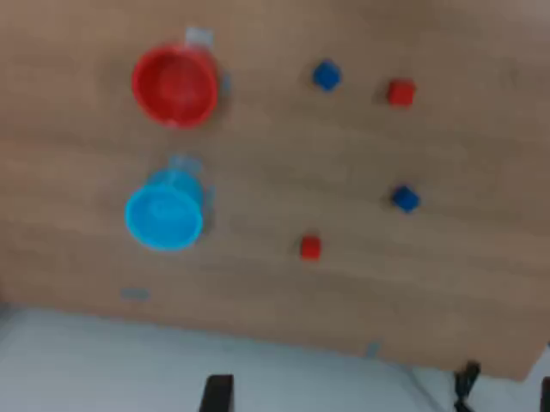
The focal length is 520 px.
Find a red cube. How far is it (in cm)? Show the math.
Location: (401, 90)
Endpoints: (388, 93), (414, 93)
Apparent span = 414 - 388 = 26 px
Physical span ≈ 3.1 cm
Depth = focal length · physical span / apparent span = 520 · 3.1 / 26 = 62.0 cm
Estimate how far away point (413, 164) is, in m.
0.712
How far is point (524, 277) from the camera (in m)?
0.807
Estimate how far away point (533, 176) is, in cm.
71.8
